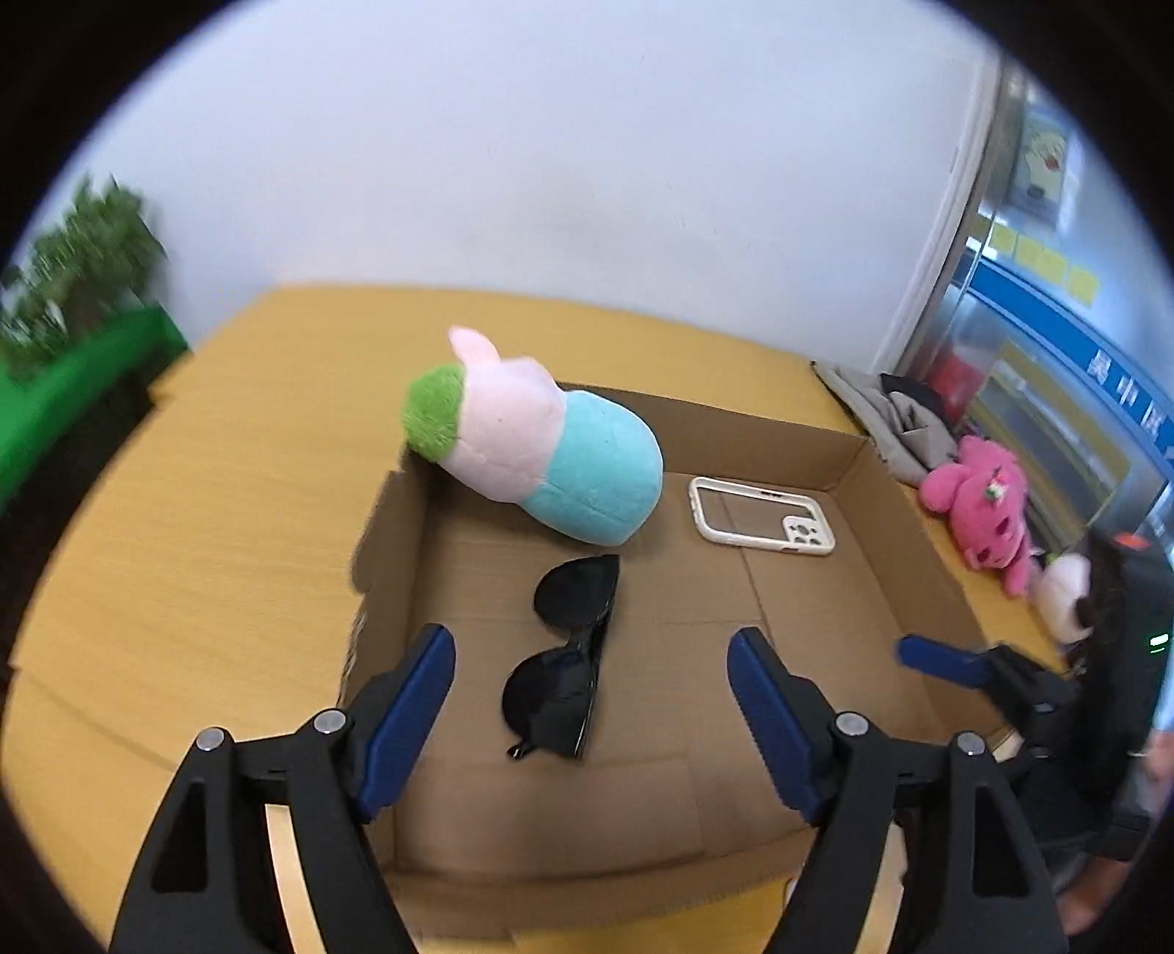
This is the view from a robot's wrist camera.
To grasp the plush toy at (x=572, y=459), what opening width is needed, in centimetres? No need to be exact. My estimate is 8 cm.
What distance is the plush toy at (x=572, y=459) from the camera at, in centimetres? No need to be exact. It's 27 cm away.
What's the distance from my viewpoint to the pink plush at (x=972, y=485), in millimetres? It's roughly 434 mm from the lens.
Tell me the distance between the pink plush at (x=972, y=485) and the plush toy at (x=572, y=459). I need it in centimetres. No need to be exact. Just about 54 cm.
